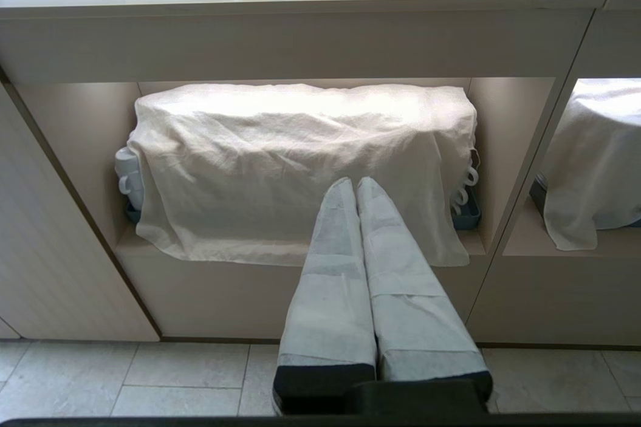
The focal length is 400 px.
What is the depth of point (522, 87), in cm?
65.9
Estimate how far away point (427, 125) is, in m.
0.786
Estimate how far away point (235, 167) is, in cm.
83.2
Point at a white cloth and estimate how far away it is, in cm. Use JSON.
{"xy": [243, 148], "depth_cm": 83.0}
